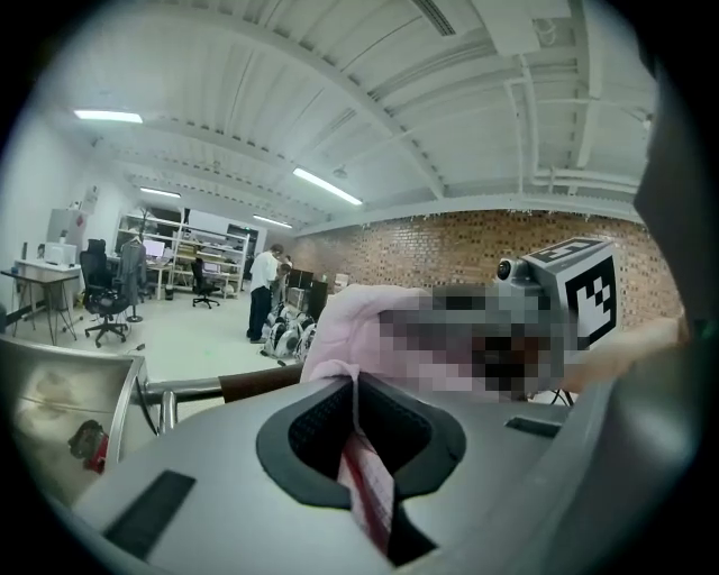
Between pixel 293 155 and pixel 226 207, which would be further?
pixel 226 207

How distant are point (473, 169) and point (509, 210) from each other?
69.9 centimetres

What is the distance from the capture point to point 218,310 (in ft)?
9.946

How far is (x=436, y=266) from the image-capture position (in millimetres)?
2284

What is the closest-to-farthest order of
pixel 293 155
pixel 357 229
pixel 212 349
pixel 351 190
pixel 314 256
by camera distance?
pixel 212 349 < pixel 293 155 < pixel 351 190 < pixel 357 229 < pixel 314 256

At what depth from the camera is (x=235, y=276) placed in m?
4.320

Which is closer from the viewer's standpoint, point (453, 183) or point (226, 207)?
point (453, 183)

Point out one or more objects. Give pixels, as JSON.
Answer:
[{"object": "brown-sleeved handle", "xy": [264, 381]}]

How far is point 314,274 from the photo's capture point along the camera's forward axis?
4679mm

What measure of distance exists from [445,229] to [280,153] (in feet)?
8.992

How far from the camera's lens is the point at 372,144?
174.7 centimetres

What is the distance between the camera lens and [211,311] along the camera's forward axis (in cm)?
285.4

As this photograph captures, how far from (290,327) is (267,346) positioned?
0.533m

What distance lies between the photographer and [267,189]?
10.949 feet

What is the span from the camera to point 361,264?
3389mm

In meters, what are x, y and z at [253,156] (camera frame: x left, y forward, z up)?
(1.574, 1.918, 1.943)

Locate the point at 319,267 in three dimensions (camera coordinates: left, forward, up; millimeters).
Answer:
(1069, 4516, 512)

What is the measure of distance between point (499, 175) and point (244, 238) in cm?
578.3
